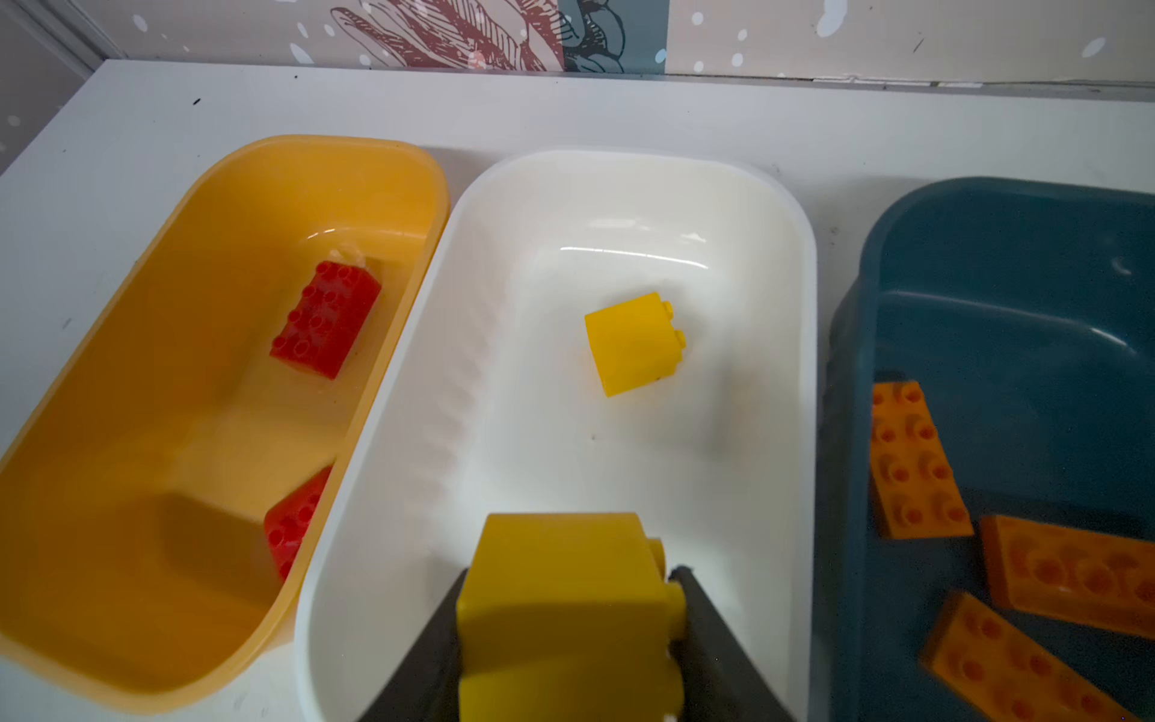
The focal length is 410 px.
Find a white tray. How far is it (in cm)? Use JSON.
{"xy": [624, 188], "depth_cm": 21.2}
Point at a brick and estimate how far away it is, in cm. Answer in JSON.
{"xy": [563, 619], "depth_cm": 7.3}
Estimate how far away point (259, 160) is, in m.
0.24
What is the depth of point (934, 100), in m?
0.27
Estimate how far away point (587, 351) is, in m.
0.23
